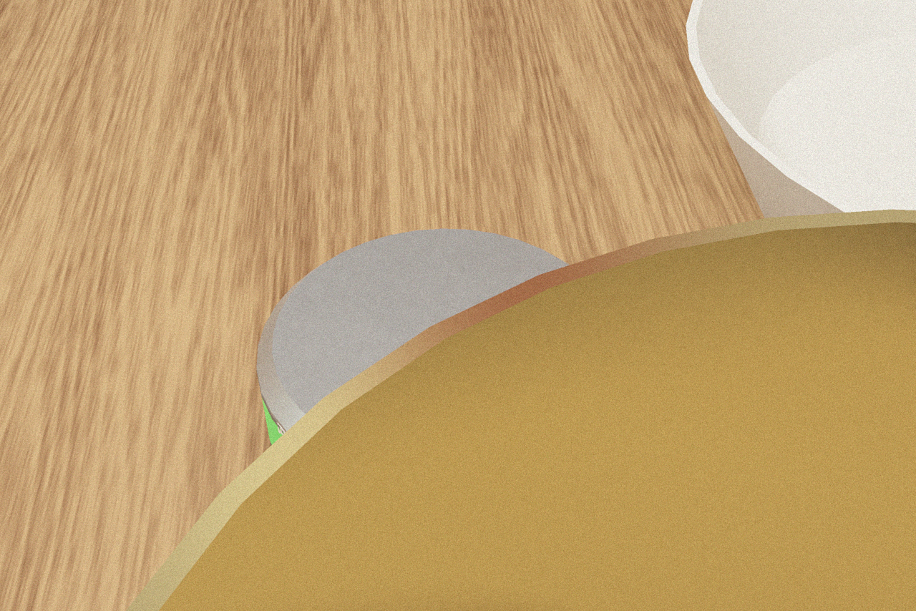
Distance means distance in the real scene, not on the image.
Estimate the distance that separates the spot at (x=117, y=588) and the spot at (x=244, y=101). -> Around 20.6 cm.
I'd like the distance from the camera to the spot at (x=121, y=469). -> It's 28.0 cm away.
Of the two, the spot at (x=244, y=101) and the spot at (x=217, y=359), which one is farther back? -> The spot at (x=244, y=101) is the more distant one.
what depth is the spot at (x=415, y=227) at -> Approximately 35.1 cm.
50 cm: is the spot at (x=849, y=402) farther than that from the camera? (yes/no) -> no
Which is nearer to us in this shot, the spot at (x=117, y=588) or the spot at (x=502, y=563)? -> The spot at (x=502, y=563) is nearer.
